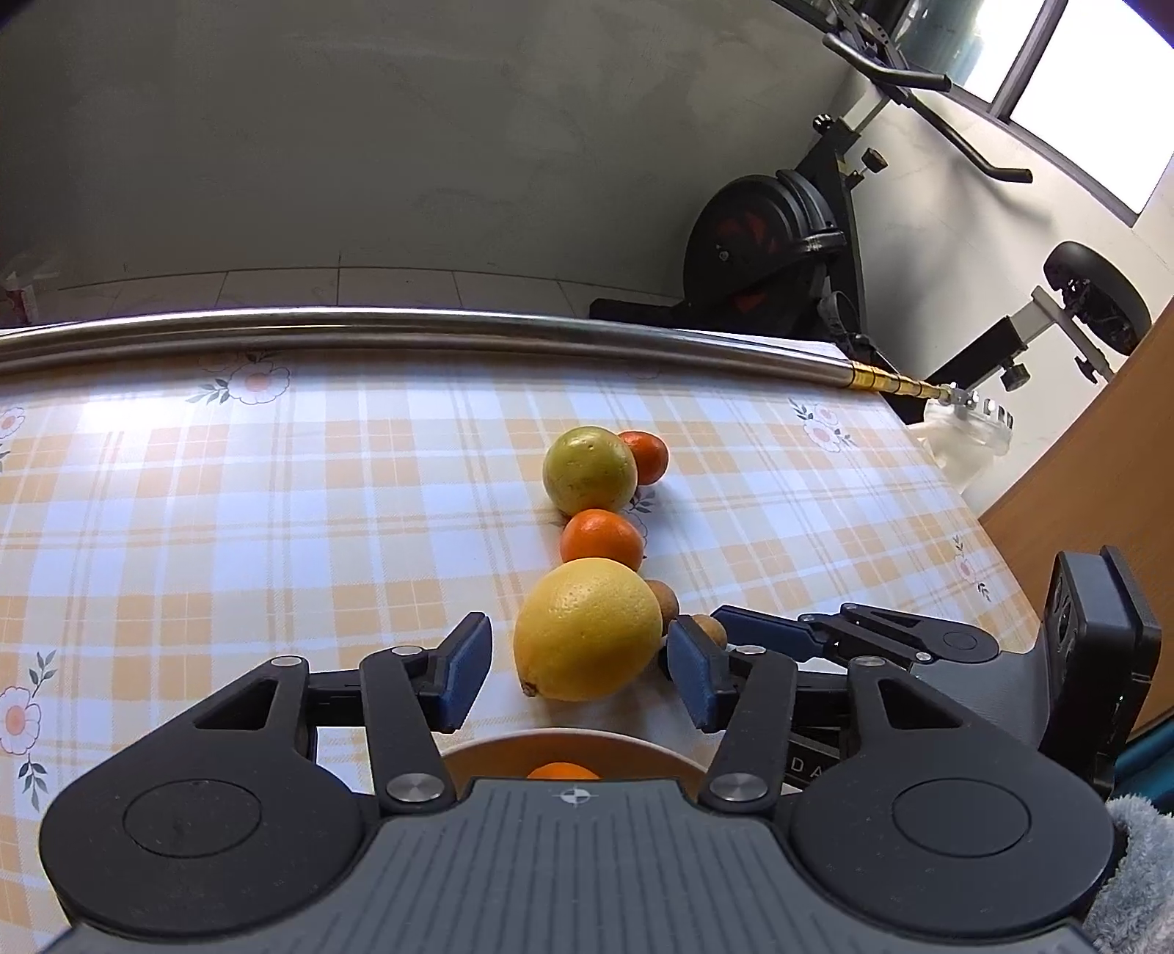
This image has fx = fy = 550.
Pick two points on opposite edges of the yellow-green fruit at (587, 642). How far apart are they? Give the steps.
True size ≈ 5.6 cm
Edge pixels: (587, 558), (587, 699)
Size in the image = 699 - 558 = 141 px
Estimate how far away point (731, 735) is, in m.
0.073
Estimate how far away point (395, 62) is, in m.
0.842
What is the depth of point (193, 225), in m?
0.944
